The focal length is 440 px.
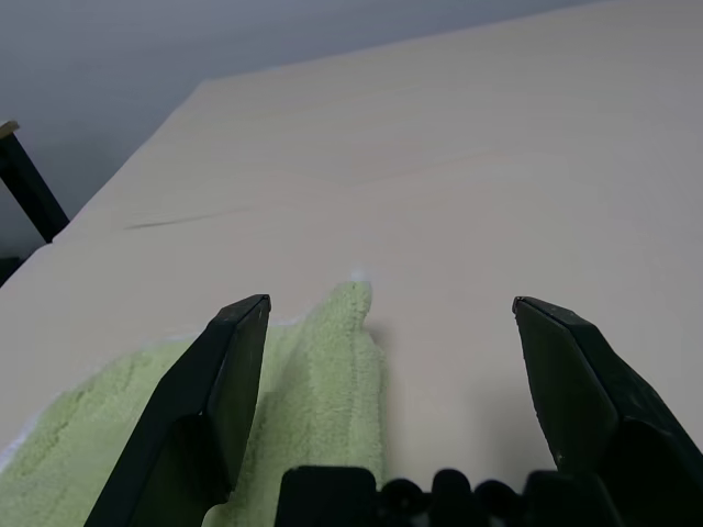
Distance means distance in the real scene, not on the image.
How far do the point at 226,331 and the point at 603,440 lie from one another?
0.075 m

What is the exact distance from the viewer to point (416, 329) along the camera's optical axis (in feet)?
0.667

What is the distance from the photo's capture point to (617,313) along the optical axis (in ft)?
0.619

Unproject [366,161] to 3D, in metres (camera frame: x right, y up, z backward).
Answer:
(0.011, 0.092, -0.368)

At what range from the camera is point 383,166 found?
354 millimetres

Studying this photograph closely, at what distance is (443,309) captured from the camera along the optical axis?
0.211 metres

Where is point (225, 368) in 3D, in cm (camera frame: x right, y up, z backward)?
(-2.5, -1.9, -8.4)

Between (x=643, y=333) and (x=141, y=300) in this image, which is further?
(x=141, y=300)

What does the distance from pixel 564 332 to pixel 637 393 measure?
0.019 m

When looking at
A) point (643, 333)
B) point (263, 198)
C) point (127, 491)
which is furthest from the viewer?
point (263, 198)

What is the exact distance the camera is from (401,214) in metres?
0.288

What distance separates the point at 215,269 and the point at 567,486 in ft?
0.814

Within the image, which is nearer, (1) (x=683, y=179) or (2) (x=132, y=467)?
(2) (x=132, y=467)

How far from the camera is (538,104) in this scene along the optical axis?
1.310 ft

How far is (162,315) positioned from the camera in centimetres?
24.6

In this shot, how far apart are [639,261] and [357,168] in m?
0.219

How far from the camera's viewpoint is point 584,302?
19.7 cm
